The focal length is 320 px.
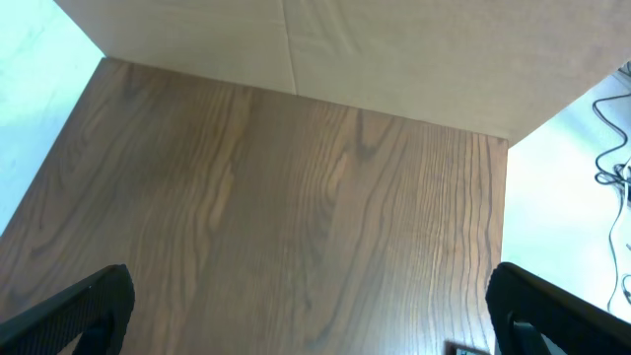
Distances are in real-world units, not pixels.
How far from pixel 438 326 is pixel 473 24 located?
1.344 feet

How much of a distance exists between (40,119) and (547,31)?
76.6cm

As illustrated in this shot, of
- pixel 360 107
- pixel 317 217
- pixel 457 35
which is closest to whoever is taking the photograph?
pixel 457 35

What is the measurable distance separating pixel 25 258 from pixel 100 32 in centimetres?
41.0

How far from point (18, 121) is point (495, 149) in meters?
0.807

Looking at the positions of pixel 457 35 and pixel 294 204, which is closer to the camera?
pixel 457 35

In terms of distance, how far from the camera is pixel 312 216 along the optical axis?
1.735ft

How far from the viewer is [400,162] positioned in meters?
0.555

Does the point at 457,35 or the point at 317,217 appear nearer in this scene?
the point at 457,35

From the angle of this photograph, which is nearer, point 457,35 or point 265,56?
point 457,35

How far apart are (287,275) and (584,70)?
0.476 meters

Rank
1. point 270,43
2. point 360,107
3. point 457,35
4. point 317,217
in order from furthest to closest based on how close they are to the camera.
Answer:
point 360,107 → point 317,217 → point 270,43 → point 457,35

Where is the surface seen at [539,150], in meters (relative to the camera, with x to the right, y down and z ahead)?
(0.445, -0.050, 0.621)

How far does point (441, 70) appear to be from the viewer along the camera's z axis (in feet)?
1.456

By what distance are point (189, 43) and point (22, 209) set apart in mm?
408

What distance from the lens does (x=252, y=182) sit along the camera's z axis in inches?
21.73

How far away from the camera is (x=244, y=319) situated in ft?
1.576

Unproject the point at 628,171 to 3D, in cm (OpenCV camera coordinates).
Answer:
(60.4, -1.0, 60.6)

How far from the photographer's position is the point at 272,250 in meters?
0.512

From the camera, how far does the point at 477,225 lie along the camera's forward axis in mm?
515

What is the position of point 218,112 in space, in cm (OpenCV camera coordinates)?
(-17.7, -11.9, 60.0)

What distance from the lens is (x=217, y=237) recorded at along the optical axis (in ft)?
1.714

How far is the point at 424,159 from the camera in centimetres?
55.5
